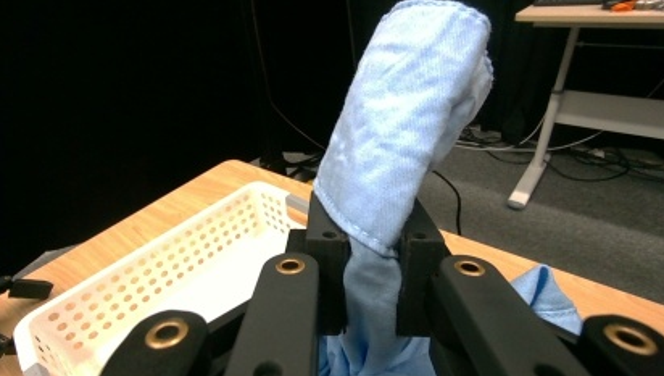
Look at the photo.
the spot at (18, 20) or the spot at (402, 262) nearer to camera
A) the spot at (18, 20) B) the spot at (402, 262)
B
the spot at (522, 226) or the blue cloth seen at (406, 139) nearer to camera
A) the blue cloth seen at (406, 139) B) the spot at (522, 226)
A
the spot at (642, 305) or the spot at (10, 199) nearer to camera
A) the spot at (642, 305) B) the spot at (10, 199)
A
